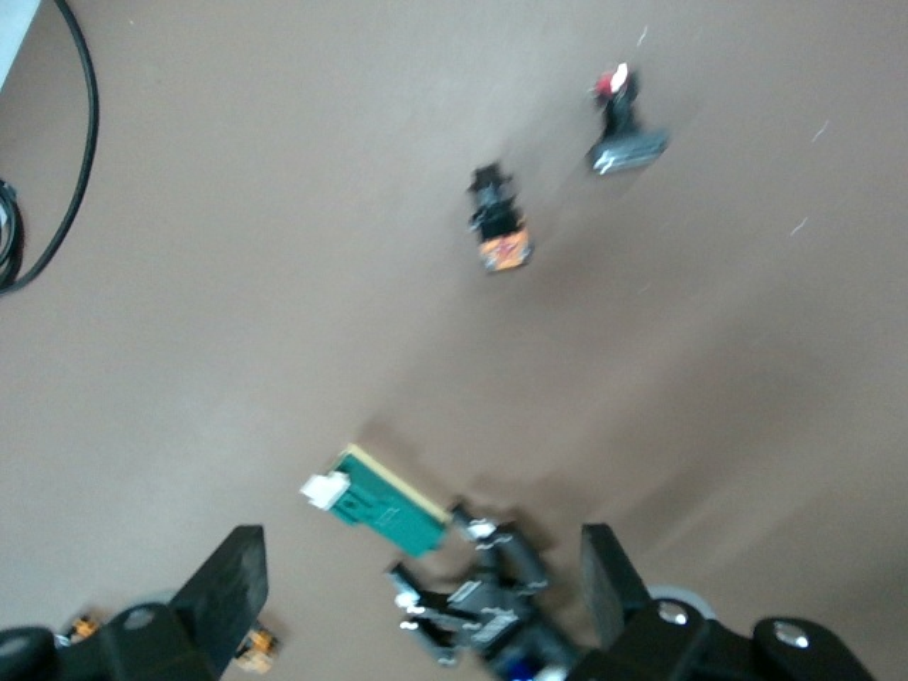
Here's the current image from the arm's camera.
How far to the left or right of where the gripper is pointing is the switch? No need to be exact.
6 centimeters to the left
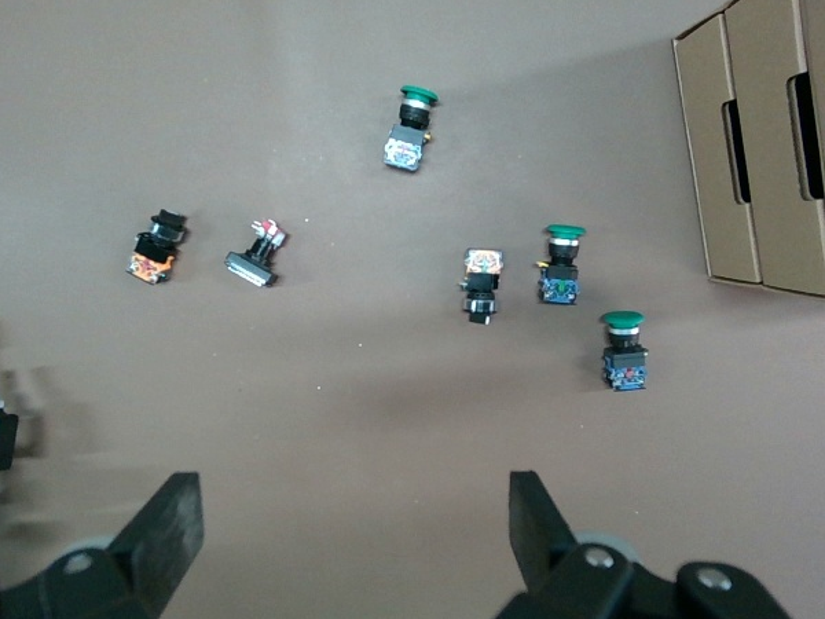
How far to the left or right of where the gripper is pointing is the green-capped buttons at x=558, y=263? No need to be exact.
19 centimeters to the right
